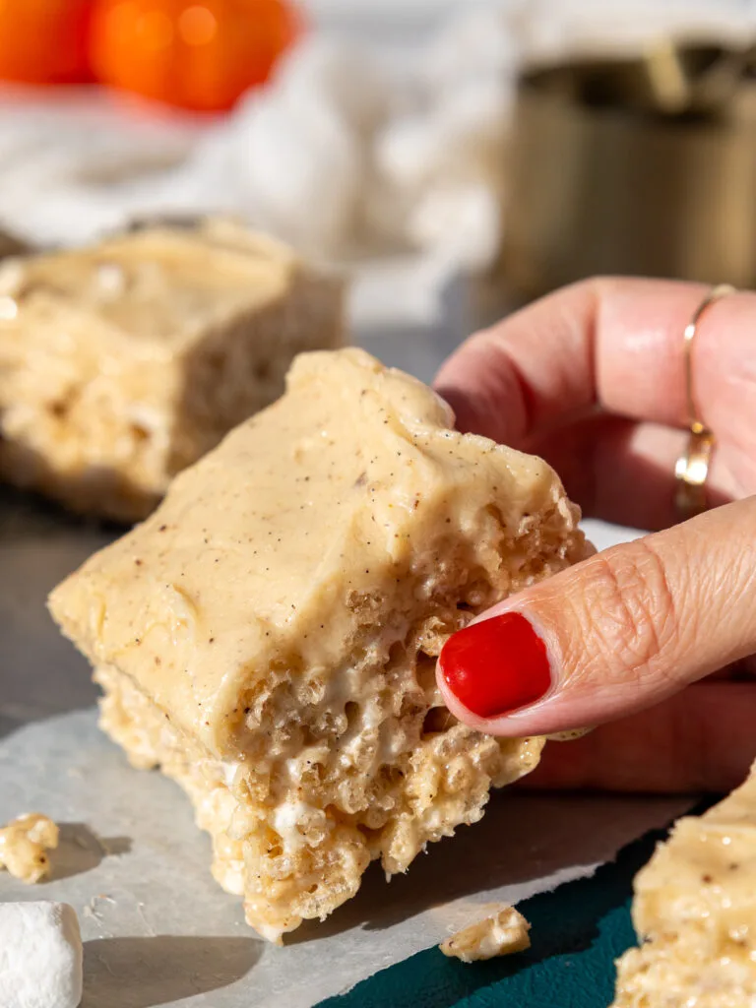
Input: Edge to edge, how wide is the frosted rice krispie square near x=321, y=628? Tell me briefly.
Output: Around 2.5 inches across.
Input: Actual length of the crumb of cereal near x=490, y=937, please. Tell me briefly.
Output: Best guess, 0.5 inches.
Input: how far the frosted rice krispie square near x=321, y=628 from the crumb of cereal near x=490, y=937
Answer in a sentence.
Output: My estimate is 1.8 inches.
Input: Depth reading at the crumb of cereal near x=490, y=937? Answer in a sentence.
Output: It's 10.0 inches away.
